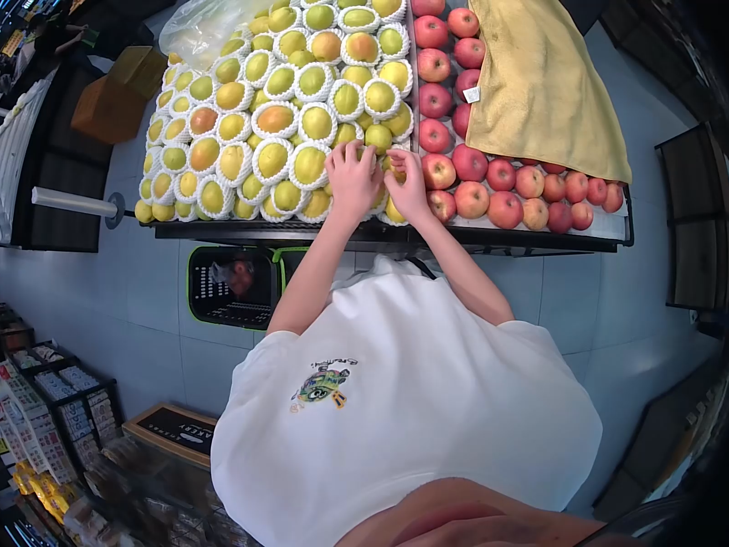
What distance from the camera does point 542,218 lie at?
0.56 metres

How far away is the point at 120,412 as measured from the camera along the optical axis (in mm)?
1507

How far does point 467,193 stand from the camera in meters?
0.56

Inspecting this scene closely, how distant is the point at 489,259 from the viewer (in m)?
2.07

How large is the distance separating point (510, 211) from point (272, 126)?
1.754 feet

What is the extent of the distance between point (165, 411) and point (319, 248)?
6.011 ft

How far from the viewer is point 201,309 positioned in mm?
1200

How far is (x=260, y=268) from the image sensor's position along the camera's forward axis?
1.60m

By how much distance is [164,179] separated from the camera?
53.1 cm

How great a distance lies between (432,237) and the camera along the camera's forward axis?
501 millimetres

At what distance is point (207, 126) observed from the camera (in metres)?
0.49

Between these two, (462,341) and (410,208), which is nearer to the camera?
(462,341)

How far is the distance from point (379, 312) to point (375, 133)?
36.3cm

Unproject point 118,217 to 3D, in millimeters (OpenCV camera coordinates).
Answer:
(-713, -156, 572)

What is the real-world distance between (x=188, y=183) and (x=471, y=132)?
65.6 centimetres

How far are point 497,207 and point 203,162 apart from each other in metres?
0.66

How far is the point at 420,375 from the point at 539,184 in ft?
1.80

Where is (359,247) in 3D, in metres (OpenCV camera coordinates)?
(-0.026, -0.131, 1.443)

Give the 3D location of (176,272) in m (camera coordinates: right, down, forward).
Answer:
(-1.250, 0.007, 1.574)
